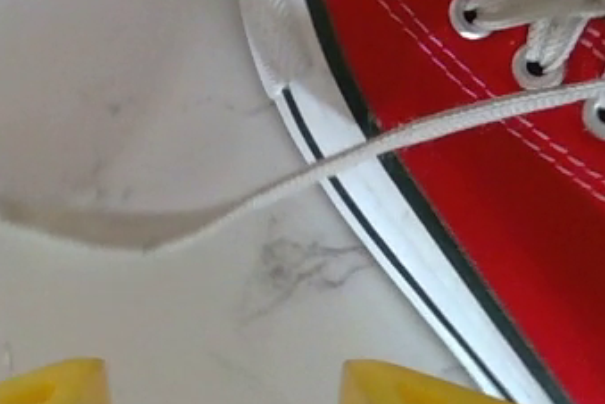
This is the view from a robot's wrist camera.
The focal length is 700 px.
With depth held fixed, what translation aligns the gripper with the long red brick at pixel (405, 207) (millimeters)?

The camera can't see the long red brick from here.

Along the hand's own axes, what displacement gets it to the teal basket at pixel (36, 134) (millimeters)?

I can't answer that: there isn't a teal basket in the photo.

